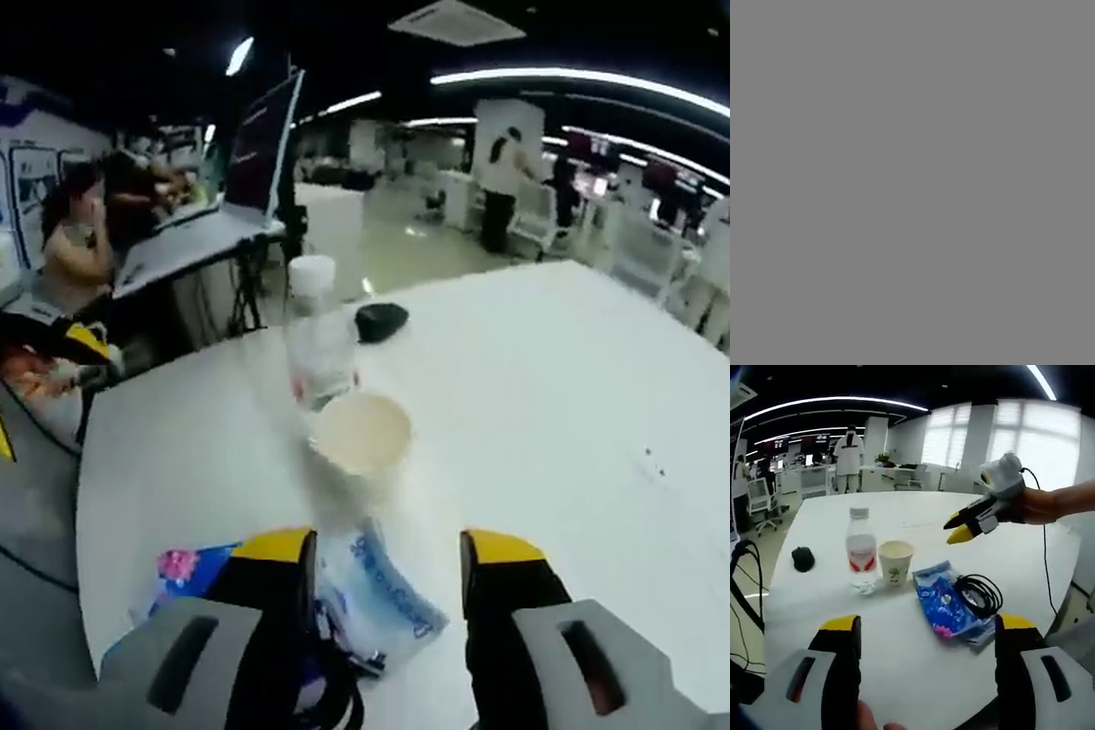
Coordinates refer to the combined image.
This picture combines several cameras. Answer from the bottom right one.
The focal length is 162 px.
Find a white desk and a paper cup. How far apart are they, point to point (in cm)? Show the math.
White desk: at (907, 669), depth ≈ 19.1 cm
Paper cup: at (895, 562), depth ≈ 30.4 cm
Offset across the image ≈ 16.0 cm
Depth offset = 30.4 - 19.1 = 11.3 cm
Distance = √(offset across the image² + depth offset²) = √(16.0² + 11.3²) = 19.6 cm
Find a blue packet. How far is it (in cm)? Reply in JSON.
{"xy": [941, 604], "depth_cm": 29.0}
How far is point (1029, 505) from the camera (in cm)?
24.5
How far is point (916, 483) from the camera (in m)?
3.20
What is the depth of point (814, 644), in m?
0.06
